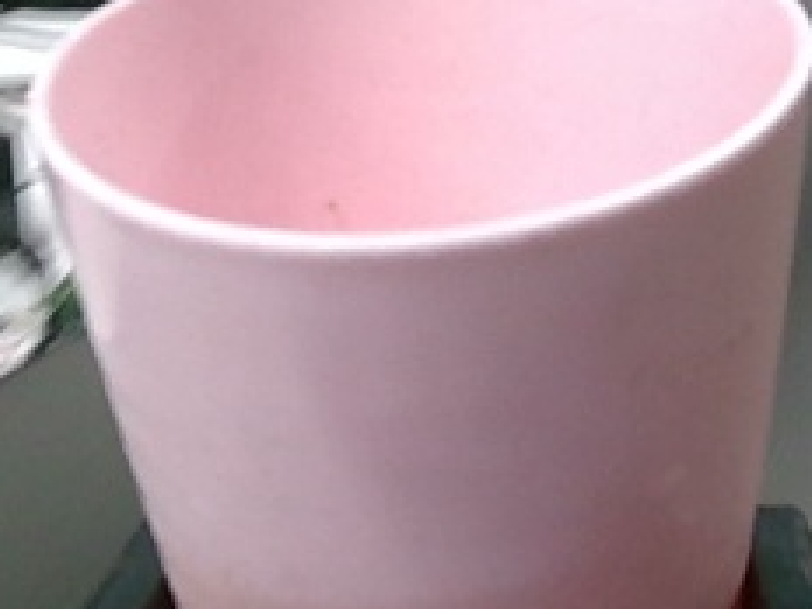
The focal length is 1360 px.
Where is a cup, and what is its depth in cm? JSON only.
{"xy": [456, 453], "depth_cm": 9.5}
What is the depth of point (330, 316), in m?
0.09
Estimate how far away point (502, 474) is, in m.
0.10
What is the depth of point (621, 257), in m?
0.09
